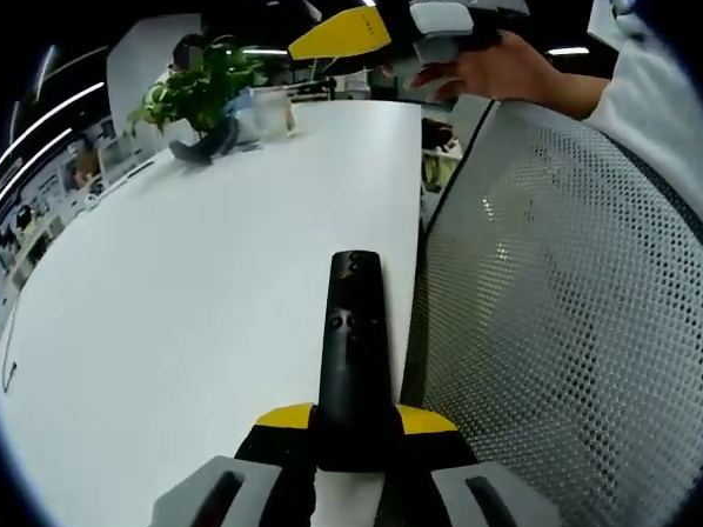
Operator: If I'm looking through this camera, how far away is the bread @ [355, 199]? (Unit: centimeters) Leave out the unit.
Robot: no bread visible
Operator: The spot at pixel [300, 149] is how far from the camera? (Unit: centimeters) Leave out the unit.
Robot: 45.4
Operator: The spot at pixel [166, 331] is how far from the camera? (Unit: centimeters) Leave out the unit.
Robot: 15.9
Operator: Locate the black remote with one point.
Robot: [354, 344]
